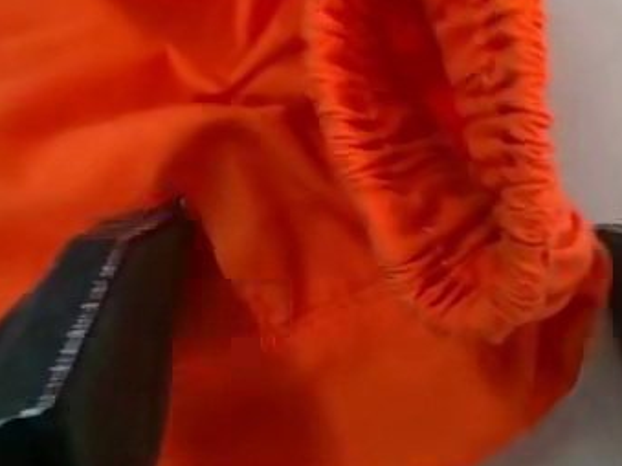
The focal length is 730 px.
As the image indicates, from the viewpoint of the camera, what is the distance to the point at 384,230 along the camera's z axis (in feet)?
0.26

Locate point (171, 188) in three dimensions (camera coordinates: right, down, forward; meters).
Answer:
(-0.020, -0.007, 0.106)

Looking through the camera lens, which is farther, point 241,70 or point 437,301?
point 241,70

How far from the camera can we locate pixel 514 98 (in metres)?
0.07

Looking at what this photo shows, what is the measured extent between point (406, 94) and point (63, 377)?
4.8 centimetres

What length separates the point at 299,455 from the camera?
9.9cm

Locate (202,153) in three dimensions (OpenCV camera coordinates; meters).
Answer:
(-0.016, -0.012, 0.106)

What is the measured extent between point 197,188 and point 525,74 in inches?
2.03

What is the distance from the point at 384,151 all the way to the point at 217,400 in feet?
0.14

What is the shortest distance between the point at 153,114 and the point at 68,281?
0.150 ft

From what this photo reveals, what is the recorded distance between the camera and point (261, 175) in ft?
0.34

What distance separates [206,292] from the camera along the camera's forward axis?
0.10 m

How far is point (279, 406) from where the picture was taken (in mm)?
100

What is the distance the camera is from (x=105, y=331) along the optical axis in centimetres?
7.0

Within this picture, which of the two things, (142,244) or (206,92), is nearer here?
(142,244)

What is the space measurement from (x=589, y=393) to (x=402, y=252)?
0.04m

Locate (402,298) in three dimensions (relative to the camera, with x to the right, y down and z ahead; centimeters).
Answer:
(1.0, 0.7, 7.9)

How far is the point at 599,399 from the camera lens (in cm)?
9.5

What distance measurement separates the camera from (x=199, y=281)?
103 mm

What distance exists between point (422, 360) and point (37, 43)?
8.8cm
